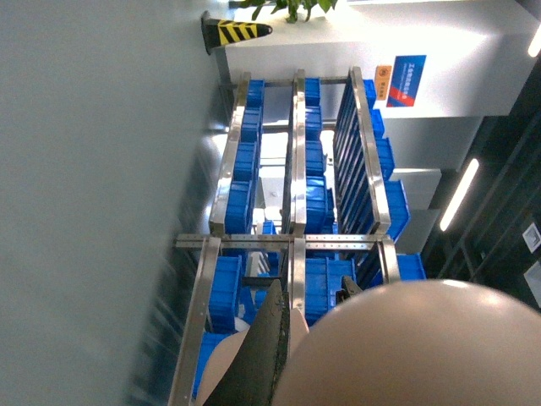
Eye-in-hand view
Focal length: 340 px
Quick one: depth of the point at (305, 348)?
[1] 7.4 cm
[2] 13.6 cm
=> [1] 7.4 cm
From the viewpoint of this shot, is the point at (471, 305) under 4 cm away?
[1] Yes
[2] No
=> [2] No
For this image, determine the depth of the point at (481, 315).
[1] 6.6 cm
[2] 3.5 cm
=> [1] 6.6 cm
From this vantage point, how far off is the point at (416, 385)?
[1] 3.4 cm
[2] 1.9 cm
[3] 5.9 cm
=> [3] 5.9 cm
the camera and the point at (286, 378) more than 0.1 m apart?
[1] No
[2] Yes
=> [1] No
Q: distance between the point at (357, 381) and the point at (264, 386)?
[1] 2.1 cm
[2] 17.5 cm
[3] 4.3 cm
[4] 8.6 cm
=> [1] 2.1 cm
